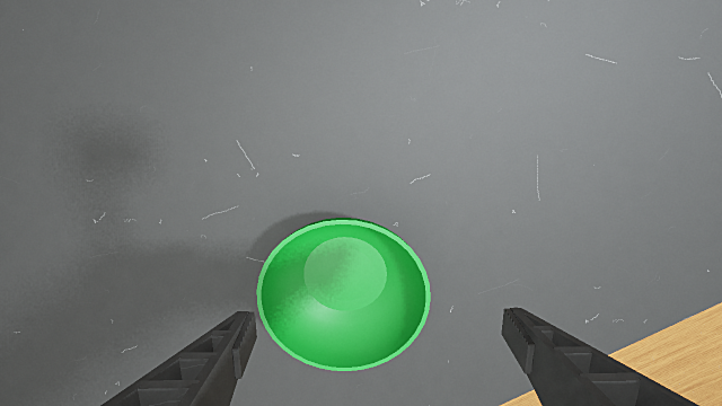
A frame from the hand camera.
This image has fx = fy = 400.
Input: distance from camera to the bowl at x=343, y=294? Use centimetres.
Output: 31.7 centimetres
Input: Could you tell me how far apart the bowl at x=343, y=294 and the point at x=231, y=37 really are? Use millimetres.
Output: 200 millimetres
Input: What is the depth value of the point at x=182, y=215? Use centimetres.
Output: 29.9 centimetres
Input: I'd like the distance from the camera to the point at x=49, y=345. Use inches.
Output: 13.2 inches
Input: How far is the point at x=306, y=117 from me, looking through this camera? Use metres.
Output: 0.277 metres
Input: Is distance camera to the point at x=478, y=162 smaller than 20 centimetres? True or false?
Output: false
